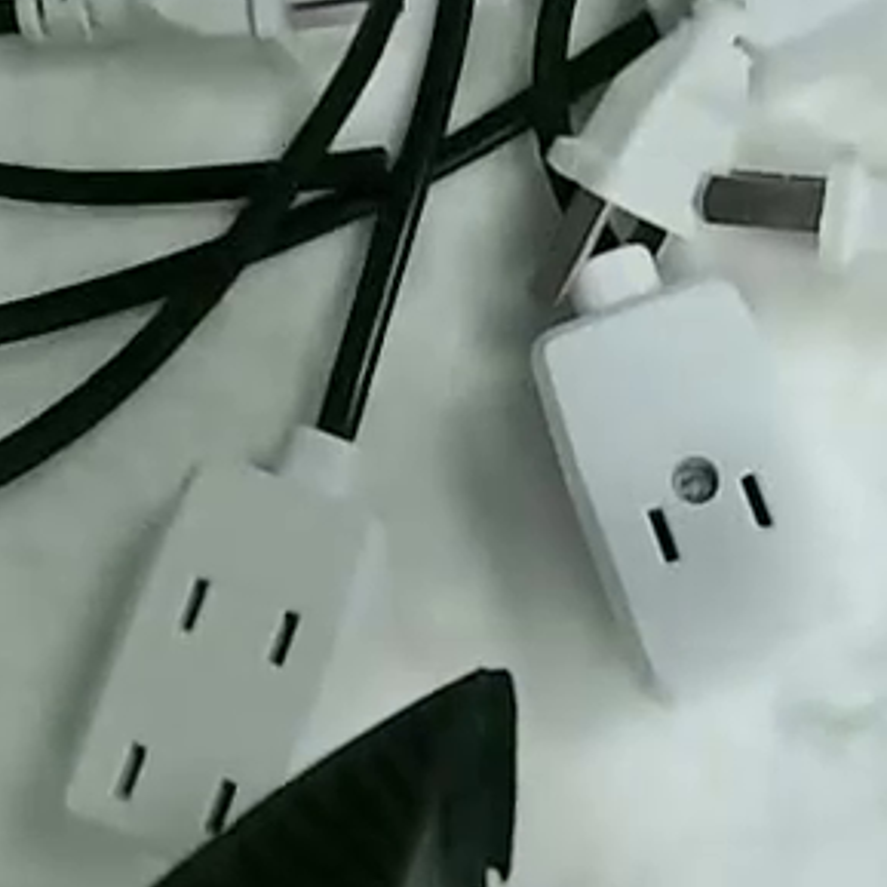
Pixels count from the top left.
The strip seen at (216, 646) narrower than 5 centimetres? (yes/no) Yes
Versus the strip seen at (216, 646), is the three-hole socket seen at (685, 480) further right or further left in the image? Right
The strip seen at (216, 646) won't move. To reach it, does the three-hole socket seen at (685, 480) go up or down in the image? Down
